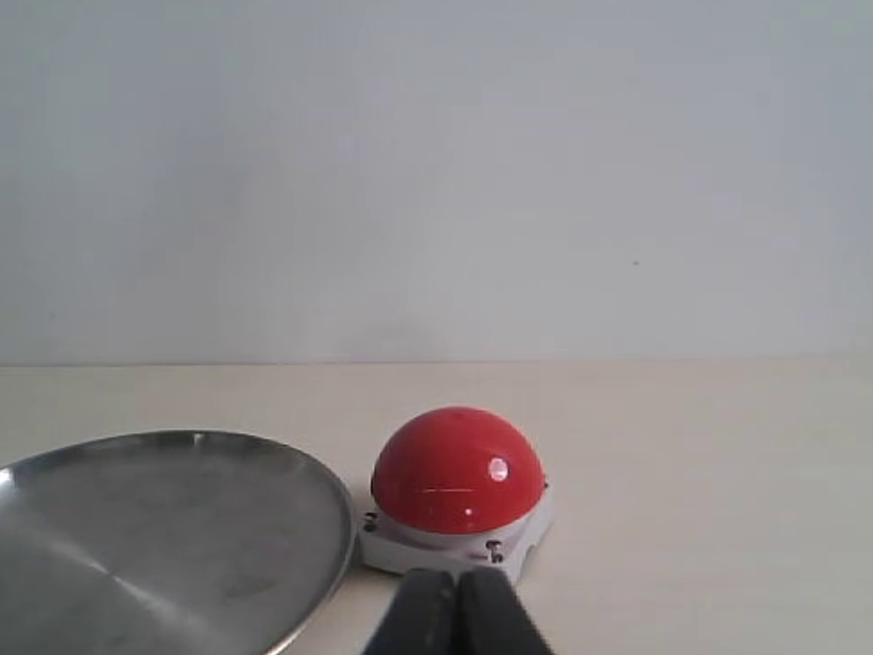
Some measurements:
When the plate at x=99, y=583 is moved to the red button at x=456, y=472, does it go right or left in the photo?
right
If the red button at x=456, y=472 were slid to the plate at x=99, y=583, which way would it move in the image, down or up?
down
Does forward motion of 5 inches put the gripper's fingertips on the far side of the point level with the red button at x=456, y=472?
no
